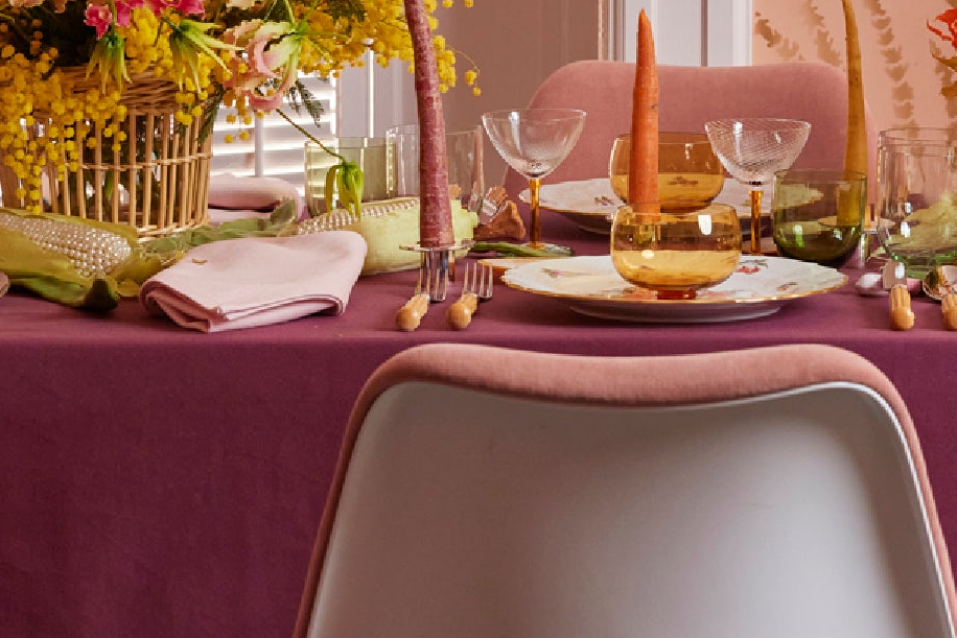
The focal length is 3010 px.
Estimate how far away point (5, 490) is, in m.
2.245
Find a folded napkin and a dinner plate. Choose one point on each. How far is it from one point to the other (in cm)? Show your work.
Folded napkin: pixel (257, 281), depth ≈ 236.4 cm
Dinner plate: pixel (652, 308), depth ≈ 231.5 cm
Offset in the image plane ≈ 30.5 cm
Depth offset = 236.4 - 231.5 = 4.9 cm
Distance = √(offset in the image plane² + depth offset²) = √(30.5² + 4.9²) = 30.9 cm
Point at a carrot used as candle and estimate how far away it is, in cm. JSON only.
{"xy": [426, 112], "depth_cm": 250.4}
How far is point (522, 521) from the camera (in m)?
1.891
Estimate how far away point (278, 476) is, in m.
2.240
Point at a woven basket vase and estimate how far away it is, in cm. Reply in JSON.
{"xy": [117, 158], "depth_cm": 264.2}
